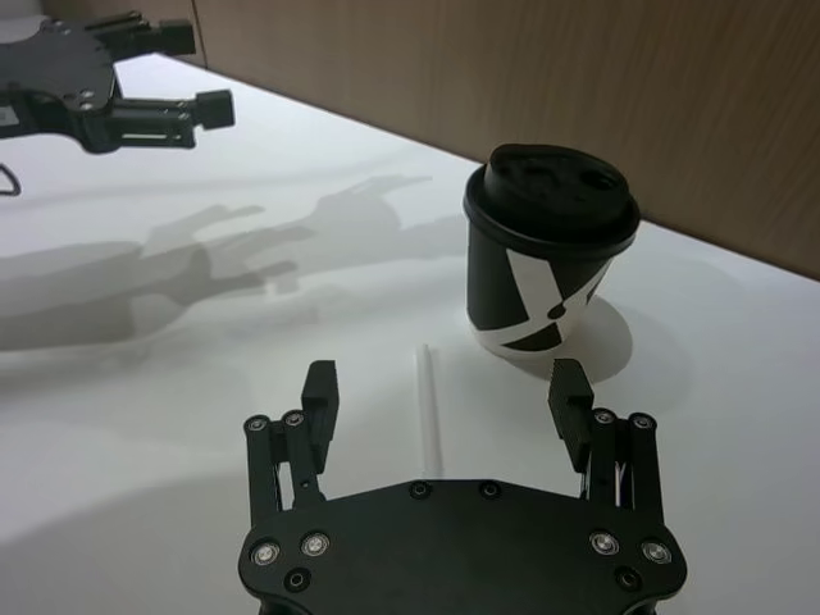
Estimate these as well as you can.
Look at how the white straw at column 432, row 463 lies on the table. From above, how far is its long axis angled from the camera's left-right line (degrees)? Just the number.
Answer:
87
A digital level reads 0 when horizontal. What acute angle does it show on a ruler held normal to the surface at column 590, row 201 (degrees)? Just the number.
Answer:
89
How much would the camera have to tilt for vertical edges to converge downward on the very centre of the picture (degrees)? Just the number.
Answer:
46
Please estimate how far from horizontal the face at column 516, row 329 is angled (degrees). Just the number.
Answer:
82
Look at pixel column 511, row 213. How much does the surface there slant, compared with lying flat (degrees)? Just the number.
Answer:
72
